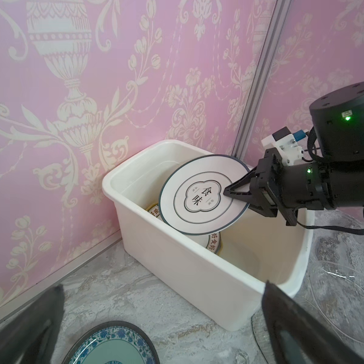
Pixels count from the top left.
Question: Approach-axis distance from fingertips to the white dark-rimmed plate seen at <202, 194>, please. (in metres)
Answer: About 0.274 m

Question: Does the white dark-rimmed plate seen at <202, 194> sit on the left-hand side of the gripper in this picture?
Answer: No

